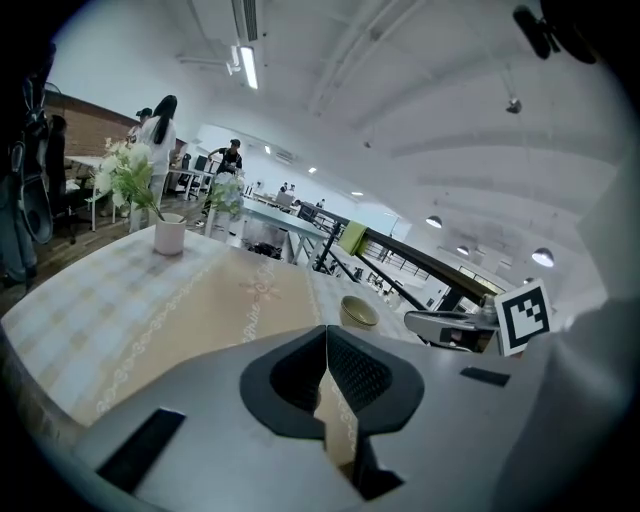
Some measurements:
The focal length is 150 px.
The spot at x=346, y=160 is how far from the spot at x=365, y=391? Measure in centimetres.
Best guess: 442 centimeters.
As seen in the photo, which lies farther from the camera: the spot at x=360, y=204 or the spot at x=352, y=123?
The spot at x=360, y=204 is more distant.
So is the spot at x=346, y=126 further from the camera than 160 centimeters, would you say? Write 1 for yes and 0 for no.
1
What's the depth of the spot at x=346, y=160 in this frame? Measure in centimetres.
Around 360 centimeters.
